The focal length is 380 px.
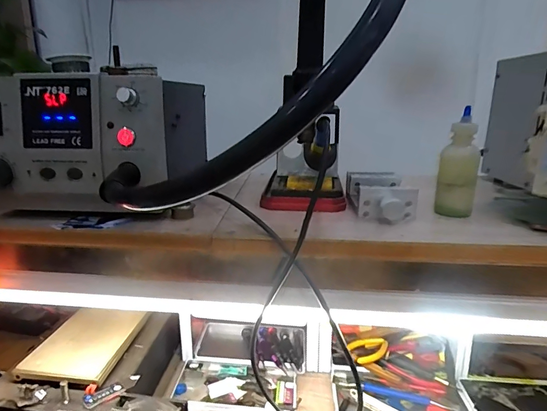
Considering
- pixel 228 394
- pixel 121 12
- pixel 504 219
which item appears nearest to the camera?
pixel 504 219

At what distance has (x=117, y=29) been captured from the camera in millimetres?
1132

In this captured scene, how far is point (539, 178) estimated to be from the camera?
35.2 cm

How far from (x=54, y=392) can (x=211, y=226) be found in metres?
0.286

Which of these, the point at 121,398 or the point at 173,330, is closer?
the point at 121,398

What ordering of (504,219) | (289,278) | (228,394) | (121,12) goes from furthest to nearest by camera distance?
(121,12), (228,394), (504,219), (289,278)

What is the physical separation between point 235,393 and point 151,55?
1.018m

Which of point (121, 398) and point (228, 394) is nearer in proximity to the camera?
point (121, 398)

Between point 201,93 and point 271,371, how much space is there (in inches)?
17.16

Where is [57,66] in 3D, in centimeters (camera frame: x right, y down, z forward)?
(-25.0, -16.1, 42.4)

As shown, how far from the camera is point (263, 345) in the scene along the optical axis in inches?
25.80

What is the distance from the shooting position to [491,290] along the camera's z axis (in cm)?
35.0

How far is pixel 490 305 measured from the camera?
357 millimetres

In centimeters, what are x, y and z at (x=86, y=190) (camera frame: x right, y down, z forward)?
(-18.1, -1.5, 35.7)

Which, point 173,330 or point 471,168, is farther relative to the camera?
point 173,330

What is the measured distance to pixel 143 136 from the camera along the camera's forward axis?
1.145 ft

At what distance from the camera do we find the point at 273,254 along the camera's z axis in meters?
0.346

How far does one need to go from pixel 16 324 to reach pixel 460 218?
685mm

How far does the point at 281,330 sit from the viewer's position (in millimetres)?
689

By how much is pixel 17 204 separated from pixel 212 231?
203mm

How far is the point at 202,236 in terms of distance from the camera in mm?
348

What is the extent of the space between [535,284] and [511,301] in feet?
0.079

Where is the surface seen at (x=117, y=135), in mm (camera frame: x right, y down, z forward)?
(-145, -65, 344)
